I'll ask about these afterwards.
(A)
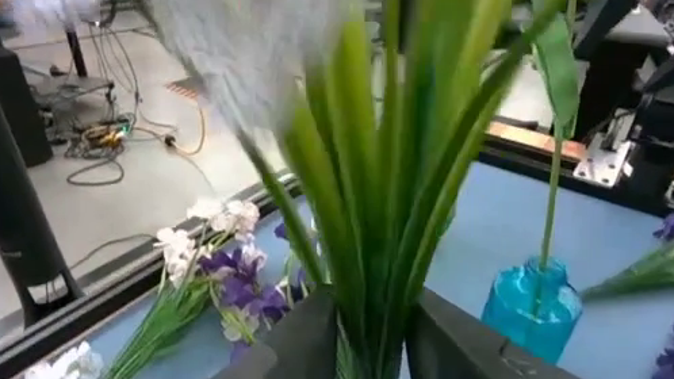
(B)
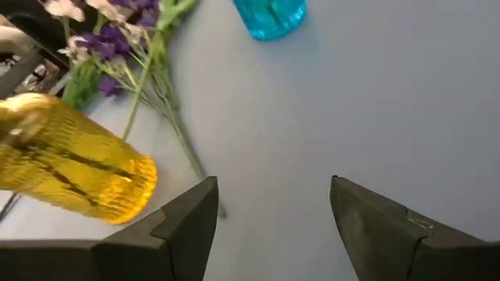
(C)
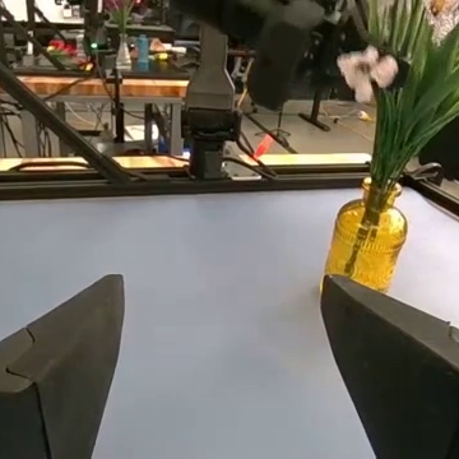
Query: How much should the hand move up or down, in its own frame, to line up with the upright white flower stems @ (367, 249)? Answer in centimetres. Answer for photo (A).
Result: Looks like 1.6 cm up.
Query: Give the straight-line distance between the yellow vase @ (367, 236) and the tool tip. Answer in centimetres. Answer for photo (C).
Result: Close to 31.5 cm.
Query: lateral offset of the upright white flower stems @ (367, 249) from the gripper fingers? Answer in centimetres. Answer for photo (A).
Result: I'd say 0.2 cm left.
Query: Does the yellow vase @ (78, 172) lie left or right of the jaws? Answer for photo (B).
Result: That's left.
